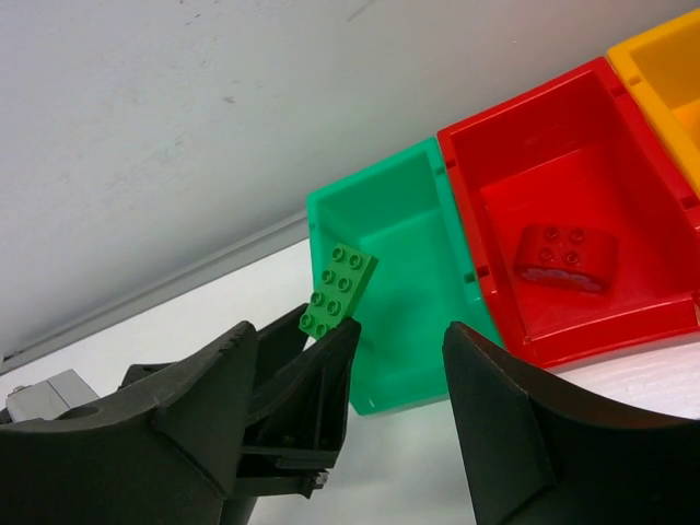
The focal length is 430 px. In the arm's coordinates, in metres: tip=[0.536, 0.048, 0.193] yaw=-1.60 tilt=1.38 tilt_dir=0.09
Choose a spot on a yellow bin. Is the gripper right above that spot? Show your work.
Yellow bin: at (657, 62)
Going straight down, the gripper lands at: (496, 416)
Gap right in the picture ≈ 0.155 m
Gap up in the picture ≈ 0.199 m
Picture right, in the arm's axes = (cos(yaw), sin(yaw)) = (cos(-1.60), sin(-1.60)) = (-0.029, -1.000)
Picture up, in the arm's axes = (-sin(yaw), cos(yaw)) = (1.000, -0.029)
Move = gap right × picture right + gap up × picture up = 0.155 × (-0.029, -1.000) + 0.199 × (1.000, -0.029) = (0.195, -0.161) m
Target = tip + move = (0.536, 0.048) + (0.195, -0.161) = (0.731, -0.113) m
Distance to move = √(0.195² + (-0.161)²) = 0.253 m
Lined up (within 0.02 m)? 0.253 ≥ 0.02, so no
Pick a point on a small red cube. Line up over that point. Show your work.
Small red cube: at (572, 257)
Going straight down, the gripper lands at: (496, 416)
Gap right in the picture ≈ 0.074 m
Gap up in the picture ≈ 0.085 m
Picture right, in the arm's axes = (cos(yaw), sin(yaw)) = (cos(-1.60), sin(-1.60)) = (-0.029, -1.000)
Picture up, in the arm's axes = (-sin(yaw), cos(yaw)) = (1.000, -0.029)
Move = gap right × picture right + gap up × picture up = 0.074 × (-0.029, -1.000) + 0.085 × (1.000, -0.029) = (0.083, -0.076) m
Target = tip + move = (0.536, 0.048) + (0.083, -0.076) = (0.619, -0.028) m
Distance to move = √(0.083² + (-0.076)²) = 0.113 m
Lined up before the move (within 0.02 m)? 0.113 ≥ 0.02, so no
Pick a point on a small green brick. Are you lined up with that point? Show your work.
Small green brick: at (346, 278)
Going straight down, the gripper lands at: (496, 416)
Gap right in the picture ≈ -0.052 m
Gap up in the picture ≈ 0.072 m
Picture right, in the arm's axes = (cos(yaw), sin(yaw)) = (cos(-1.60), sin(-1.60)) = (-0.029, -1.000)
Picture up, in the arm's axes = (-sin(yaw), cos(yaw)) = (1.000, -0.029)
Move = gap right × picture right + gap up × picture up = -0.052 × (-0.029, -1.000) + 0.072 × (1.000, -0.029) = (0.074, 0.050) m
Target = tip + move = (0.536, 0.048) + (0.074, 0.050) = (0.610, 0.098) m
Distance to move = √(0.074² + 0.050²) = 0.089 m
Lined up (within 0.02 m)? 0.089 ≥ 0.02, so no
